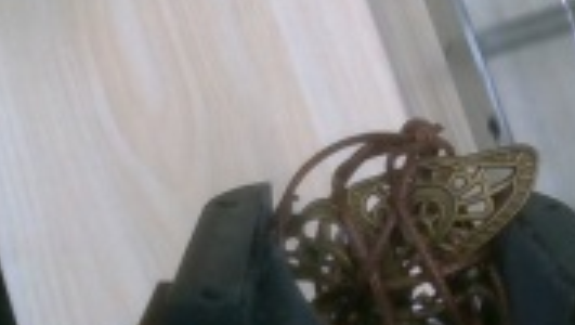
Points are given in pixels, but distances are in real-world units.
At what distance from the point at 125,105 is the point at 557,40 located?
14.3 cm

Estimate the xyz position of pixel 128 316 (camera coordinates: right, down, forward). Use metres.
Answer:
(-0.050, 0.049, 0.223)

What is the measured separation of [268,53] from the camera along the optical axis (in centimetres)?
23.4

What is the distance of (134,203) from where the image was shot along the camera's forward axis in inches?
9.02

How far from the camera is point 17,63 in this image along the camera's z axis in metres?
0.239

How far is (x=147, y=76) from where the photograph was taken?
0.235 meters

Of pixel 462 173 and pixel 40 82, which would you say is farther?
pixel 40 82

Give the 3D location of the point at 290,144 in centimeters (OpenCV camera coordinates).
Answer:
(0.1, -0.6, 22.9)

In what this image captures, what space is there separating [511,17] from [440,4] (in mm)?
38

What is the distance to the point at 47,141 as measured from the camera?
0.234 m

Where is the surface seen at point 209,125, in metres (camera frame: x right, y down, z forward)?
(-0.025, -0.012, 0.232)

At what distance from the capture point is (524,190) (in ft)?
0.301

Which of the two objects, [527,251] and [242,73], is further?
[242,73]

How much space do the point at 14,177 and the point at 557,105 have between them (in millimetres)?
177

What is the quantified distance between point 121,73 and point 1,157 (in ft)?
0.157

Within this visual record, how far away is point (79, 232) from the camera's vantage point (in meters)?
0.229

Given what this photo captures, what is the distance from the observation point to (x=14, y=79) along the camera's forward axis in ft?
0.780

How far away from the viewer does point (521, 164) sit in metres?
0.093

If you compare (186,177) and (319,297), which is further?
(186,177)

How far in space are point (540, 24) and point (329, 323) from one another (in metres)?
0.169

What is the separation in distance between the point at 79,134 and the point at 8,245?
42 mm
